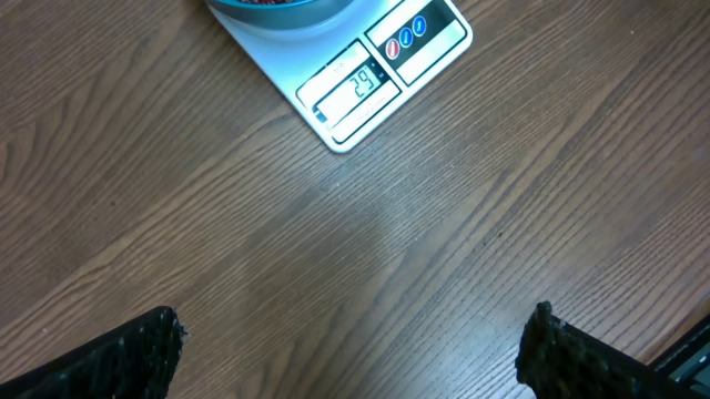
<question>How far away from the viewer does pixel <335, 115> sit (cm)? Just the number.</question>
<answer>28.8</answer>
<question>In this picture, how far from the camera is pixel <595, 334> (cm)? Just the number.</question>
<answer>30.5</answer>
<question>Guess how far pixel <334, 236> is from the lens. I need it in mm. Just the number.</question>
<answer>303</answer>
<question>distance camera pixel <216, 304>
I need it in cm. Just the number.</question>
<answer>30.0</answer>
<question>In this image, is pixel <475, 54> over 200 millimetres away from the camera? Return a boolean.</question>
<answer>true</answer>
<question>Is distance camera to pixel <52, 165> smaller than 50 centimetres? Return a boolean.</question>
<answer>true</answer>
